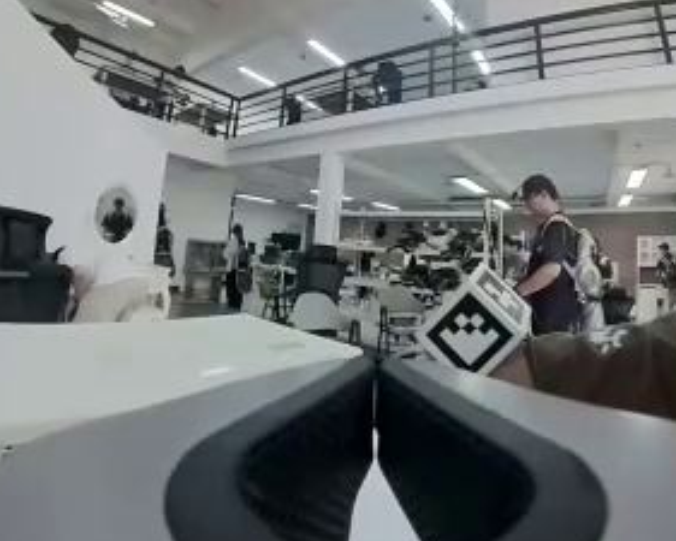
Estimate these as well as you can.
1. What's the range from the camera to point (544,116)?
2.93 m
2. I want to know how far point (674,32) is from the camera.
2.15 m
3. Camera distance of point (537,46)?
3.03 m
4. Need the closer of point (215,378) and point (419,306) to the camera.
point (215,378)
